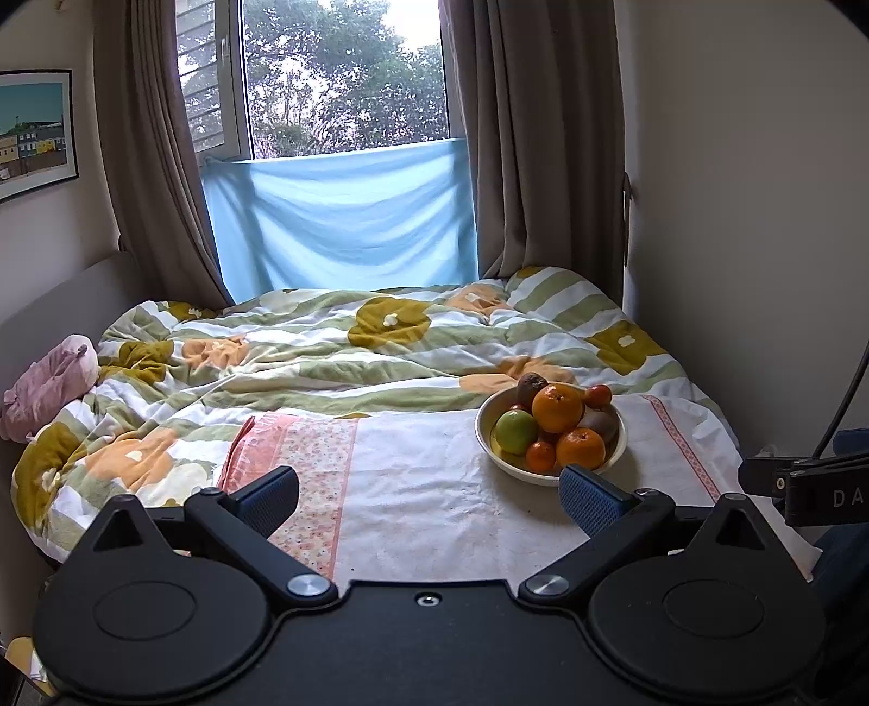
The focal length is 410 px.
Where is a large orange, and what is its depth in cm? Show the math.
Position in the image: (556, 408)
Edge pixels: (557, 383), (557, 433)
Size in the image = 433 - 383 = 50 px
True size ≈ 6.0 cm
Depth = focal length × true size / size in the image = 410 × 6.0 / 50 = 49.2 cm
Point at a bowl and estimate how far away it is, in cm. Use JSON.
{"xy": [484, 415], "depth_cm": 53.2}
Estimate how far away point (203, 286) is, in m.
1.521
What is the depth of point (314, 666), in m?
0.044
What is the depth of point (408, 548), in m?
0.396
